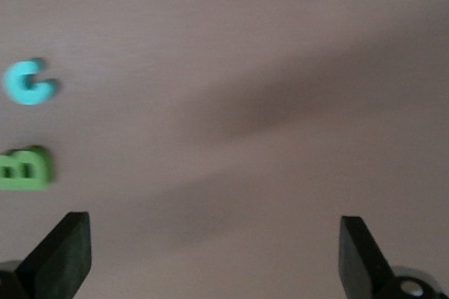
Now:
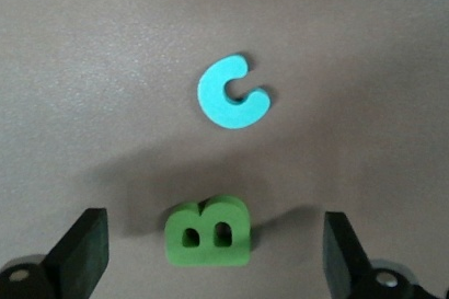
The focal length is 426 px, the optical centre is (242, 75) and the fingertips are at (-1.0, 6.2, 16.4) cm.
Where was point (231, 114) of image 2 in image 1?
[24, 96]
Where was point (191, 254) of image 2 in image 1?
[8, 182]
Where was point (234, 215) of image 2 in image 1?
[36, 158]
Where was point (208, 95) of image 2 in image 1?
[8, 84]
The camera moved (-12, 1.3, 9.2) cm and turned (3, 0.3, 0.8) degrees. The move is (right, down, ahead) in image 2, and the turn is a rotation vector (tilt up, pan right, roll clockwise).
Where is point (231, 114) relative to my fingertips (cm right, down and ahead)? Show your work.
Match in image 1: (24, 96)
Lens distortion: small
With the camera's turn undone = (24, 96) rotated by (-3, -0.3, -0.8) degrees = (21, 122)
Disparity in x = 21 - 231 = -210 px
Pixels from centre = 21 - 242 = -221 px
Depth = (focal length * move right - pixels from centre * move ahead) / disparity = (426 * (-12) - (-221) * 9.2) / (-210) = (-5112 - (-2033.2)) / (-210) = -3078.8 / (-210) = 14.7 cm
Right of the camera = (x - centre x) * depth / focal length = (231 - 242) * 14.7 / 426 = -0.4 cm
Down from the camera = (y - centre y) * depth / focal length = (114 - 75) * 14.7 / 426 = 1.3 cm
Offset = (right, down, depth) - fingertips = (-0.4, 1.3, 14.7) - (-1.0, 6.2, 16.4) = (0.6, -4.9, -1.7) cm
Would closing now pinch that exact spot? no
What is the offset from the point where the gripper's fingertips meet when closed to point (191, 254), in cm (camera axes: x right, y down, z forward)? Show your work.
Match in image 1: (8, 182)
Lens distortion: small
With the camera's turn undone = (8, 182) rotated by (-3, -0.3, -0.8) degrees = (3, 210)
Disparity in x = 3 - 191 = -188 px
Pixels from centre = 3 - 242 = -239 px
Depth = (focal length * move right - pixels from centre * move ahead) / disparity = (426 * (-12) - (-239) * 9.2) / (-188) = (-5112 - (-2198.8)) / (-188) = -2913.2 / (-188) = 15.5 cm
Right of the camera = (x - centre x) * depth / focal length = (191 - 242) * 15.5 / 426 = -1.9 cm
Down from the camera = (y - centre y) * depth / focal length = (254 - 75) * 15.5 / 426 = 6.5 cm
Offset = (right, down, depth) - fingertips = (-1.9, 6.5, 15.5) - (-1.0, 6.2, 16.4) = (-0.9, 0.3, -0.9) cm
Would closing now pinch that exact spot? yes
